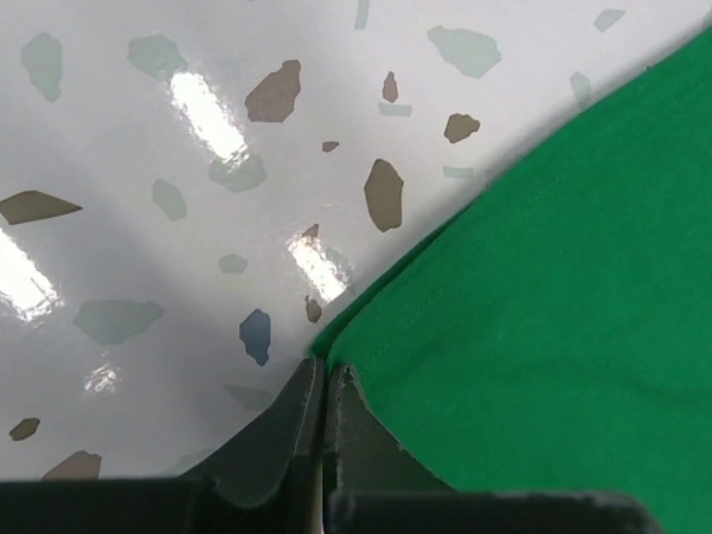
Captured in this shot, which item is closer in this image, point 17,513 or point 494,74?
point 17,513

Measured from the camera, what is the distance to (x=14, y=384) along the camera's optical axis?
0.446 ft

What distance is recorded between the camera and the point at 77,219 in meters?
0.139

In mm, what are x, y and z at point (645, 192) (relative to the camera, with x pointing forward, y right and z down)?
(188, 101, -26)

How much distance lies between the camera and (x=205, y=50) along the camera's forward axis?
0.146 metres

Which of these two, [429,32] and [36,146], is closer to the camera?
[36,146]

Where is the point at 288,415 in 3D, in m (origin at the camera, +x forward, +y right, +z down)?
(0.102, -0.013, 0.028)

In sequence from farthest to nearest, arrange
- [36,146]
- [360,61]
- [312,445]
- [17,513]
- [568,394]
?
1. [568,394]
2. [360,61]
3. [36,146]
4. [312,445]
5. [17,513]

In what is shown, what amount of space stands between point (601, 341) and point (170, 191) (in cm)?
14.7

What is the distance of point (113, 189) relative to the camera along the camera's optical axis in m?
0.141

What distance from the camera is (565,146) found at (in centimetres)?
18.0

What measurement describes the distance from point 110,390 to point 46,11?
9.6 cm

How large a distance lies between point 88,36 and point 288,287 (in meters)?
0.082

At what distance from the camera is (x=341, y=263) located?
0.160m

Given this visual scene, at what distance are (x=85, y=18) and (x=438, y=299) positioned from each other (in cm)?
12.3

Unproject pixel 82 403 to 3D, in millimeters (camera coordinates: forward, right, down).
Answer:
(141, -72, 36)

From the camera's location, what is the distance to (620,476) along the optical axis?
7.56 inches

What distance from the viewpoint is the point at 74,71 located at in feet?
0.448

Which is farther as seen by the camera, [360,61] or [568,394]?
[568,394]

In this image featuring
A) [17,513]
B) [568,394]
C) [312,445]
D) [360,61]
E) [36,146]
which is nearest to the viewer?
[17,513]

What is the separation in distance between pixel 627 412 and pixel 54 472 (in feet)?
0.603

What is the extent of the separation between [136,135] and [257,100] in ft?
0.109

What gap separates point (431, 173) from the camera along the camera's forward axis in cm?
16.8
